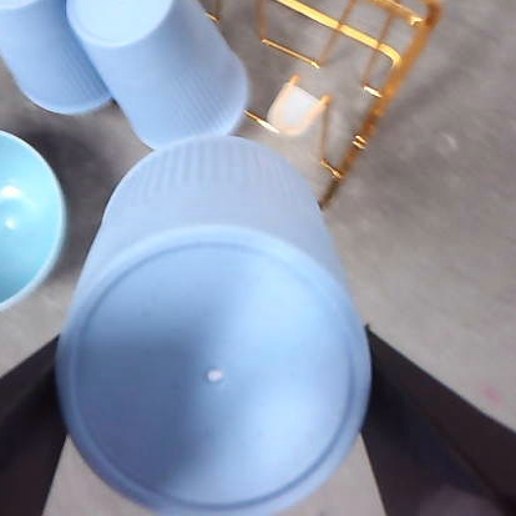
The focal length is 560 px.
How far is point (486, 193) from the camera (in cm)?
38.0
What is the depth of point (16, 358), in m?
0.402
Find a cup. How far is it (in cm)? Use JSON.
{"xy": [166, 61], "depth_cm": 28.3}
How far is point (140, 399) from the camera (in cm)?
10.1
